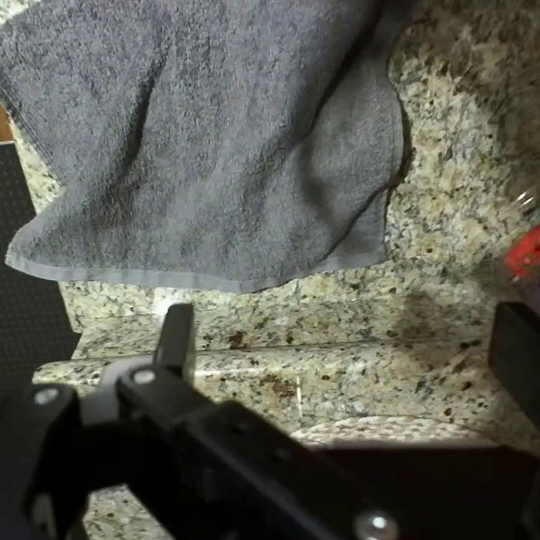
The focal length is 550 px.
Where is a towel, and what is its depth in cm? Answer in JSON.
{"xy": [211, 166], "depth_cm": 52.4}
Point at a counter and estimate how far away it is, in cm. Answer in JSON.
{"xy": [450, 172], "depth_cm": 53.1}
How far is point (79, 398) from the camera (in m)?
0.114
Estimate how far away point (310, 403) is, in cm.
52.5
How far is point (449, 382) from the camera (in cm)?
50.9
